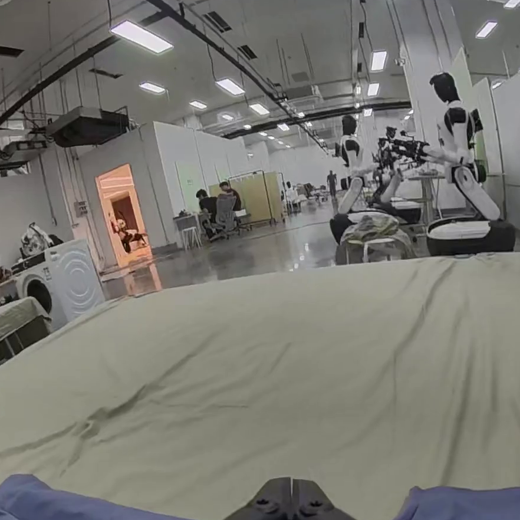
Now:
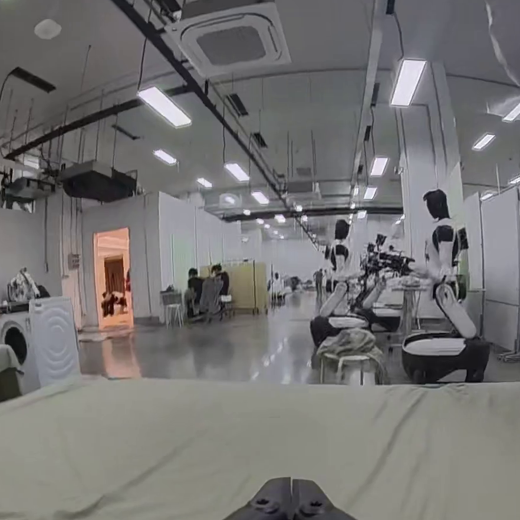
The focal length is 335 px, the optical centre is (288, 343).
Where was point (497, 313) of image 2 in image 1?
[519, 198]
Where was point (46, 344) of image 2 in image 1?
[69, 288]
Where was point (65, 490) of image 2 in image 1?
[103, 393]
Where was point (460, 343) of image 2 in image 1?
[485, 225]
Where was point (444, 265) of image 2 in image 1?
[460, 148]
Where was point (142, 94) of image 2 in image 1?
[115, 30]
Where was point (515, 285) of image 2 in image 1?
out of view
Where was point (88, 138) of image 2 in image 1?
[69, 88]
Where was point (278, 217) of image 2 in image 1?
[281, 126]
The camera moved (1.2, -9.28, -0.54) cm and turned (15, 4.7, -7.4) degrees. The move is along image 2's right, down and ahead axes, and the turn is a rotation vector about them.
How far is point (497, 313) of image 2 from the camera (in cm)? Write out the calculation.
In image 1: (519, 198)
Lens distortion: too large to triangulate
Depth by eye ≈ 347.8 cm
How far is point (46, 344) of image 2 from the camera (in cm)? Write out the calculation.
In image 1: (69, 288)
Lens distortion: too large to triangulate
Depth by eye ≈ 241.9 cm
